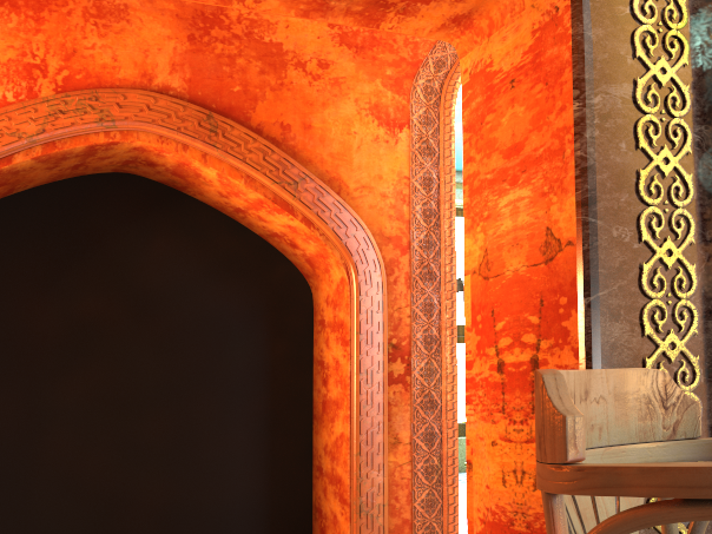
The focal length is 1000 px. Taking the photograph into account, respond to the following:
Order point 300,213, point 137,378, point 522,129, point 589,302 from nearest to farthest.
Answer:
point 589,302 < point 522,129 < point 300,213 < point 137,378

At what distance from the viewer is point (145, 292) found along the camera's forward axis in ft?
23.1

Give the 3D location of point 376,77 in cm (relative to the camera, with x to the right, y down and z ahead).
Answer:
(12, -122, 676)

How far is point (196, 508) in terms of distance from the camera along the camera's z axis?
6.95m

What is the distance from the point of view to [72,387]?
6.85 m

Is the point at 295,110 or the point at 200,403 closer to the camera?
the point at 295,110

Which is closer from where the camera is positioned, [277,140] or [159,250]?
[277,140]

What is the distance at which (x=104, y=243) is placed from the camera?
276 inches

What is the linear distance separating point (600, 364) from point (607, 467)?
6.19ft

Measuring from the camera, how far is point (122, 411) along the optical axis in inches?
272

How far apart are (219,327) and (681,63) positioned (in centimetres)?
419

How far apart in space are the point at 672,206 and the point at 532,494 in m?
1.20

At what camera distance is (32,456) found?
6.75 meters

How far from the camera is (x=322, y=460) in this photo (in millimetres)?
6949

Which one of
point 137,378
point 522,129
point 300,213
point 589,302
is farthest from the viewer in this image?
point 137,378

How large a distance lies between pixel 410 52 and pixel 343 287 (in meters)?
1.61

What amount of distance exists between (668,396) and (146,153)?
4874 millimetres

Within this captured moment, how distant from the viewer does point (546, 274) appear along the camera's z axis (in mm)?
3724

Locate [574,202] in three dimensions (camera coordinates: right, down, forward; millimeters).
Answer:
(751, -232, 3529)

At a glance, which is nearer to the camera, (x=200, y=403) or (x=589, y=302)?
(x=589, y=302)

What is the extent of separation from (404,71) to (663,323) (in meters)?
3.74

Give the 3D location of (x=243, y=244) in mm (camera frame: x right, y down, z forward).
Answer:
(-702, -148, 7235)

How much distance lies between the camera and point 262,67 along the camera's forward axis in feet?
21.5
